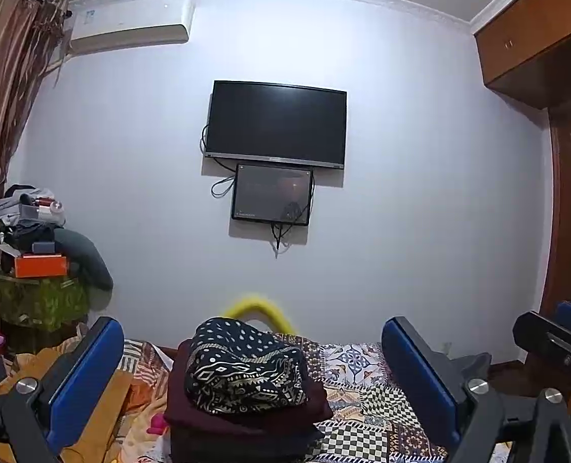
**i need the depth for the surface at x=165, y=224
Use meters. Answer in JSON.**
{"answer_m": 1.57}

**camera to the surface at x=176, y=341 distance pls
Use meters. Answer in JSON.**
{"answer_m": 1.59}

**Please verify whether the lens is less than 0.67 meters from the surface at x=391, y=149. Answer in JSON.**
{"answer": false}

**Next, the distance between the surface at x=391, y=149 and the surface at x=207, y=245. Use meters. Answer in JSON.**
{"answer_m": 1.13}

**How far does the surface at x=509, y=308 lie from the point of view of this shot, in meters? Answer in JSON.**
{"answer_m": 1.76}

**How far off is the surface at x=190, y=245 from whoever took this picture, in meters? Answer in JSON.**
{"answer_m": 1.58}

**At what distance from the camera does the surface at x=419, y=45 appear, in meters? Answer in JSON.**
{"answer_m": 1.63}

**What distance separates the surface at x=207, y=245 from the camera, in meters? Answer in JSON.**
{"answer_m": 1.59}

